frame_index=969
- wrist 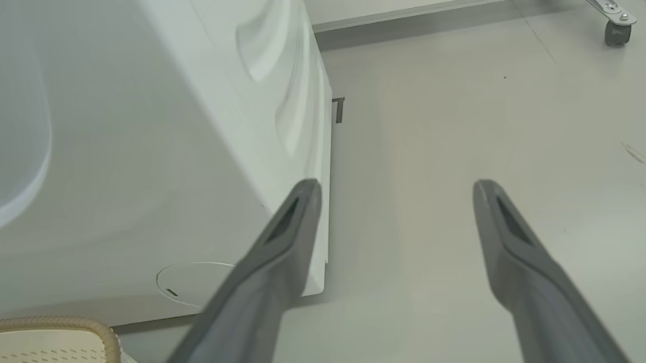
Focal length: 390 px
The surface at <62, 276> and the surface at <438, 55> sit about 72 centimetres from each other.
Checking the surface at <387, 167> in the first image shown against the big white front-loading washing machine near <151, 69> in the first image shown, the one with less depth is the big white front-loading washing machine near <151, 69> in the first image shown.
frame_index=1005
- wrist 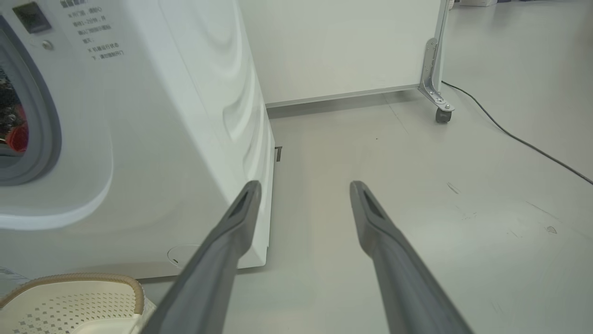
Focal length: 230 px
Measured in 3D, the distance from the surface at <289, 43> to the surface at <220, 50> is 44 centimetres.
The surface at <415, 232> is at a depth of 46 centimetres.
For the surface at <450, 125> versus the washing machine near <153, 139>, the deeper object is the surface at <450, 125>.
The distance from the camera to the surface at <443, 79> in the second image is 95 centimetres.
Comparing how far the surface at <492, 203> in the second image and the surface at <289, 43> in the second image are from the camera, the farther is the surface at <289, 43> in the second image.
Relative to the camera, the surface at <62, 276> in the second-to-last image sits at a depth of 40 centimetres.
